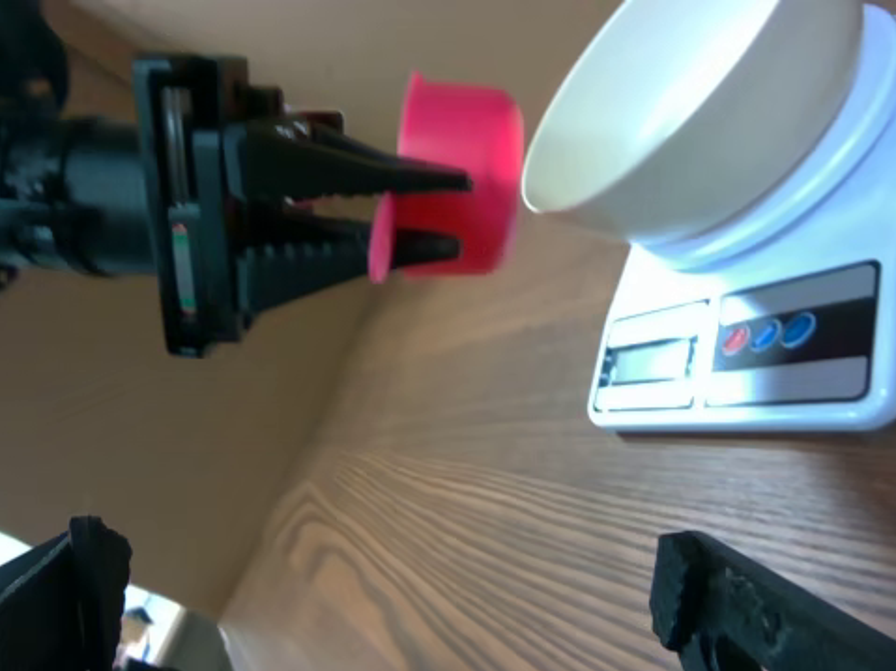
is the pink scoop at pixel x=461, y=120 more right than the gripper fingers

yes

is the scale at pixel x=756, y=342 more right than the gripper fingers

yes

If I'm looking through this camera, how far away is the pink scoop at pixel x=461, y=120 in centimetres? No need to be exact.

about 24 cm

what depth is the scale at pixel x=756, y=342 at
Give it in centimetres. No need to be exact.

about 25 cm

